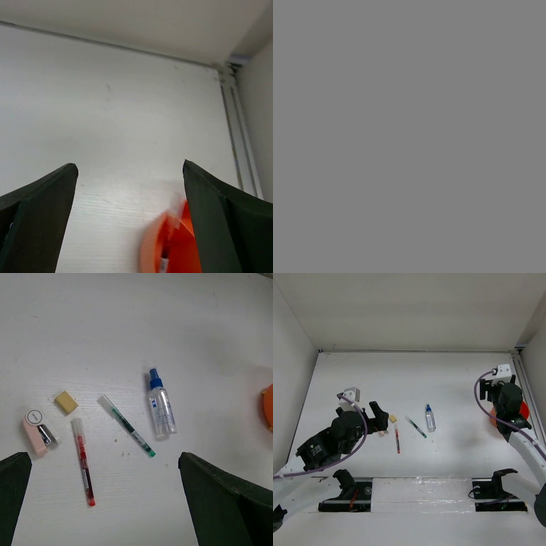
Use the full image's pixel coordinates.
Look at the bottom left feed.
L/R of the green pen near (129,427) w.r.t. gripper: right
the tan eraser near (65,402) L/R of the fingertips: left
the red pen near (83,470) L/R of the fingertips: left
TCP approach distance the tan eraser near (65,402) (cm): 20
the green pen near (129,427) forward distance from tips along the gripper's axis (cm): 20
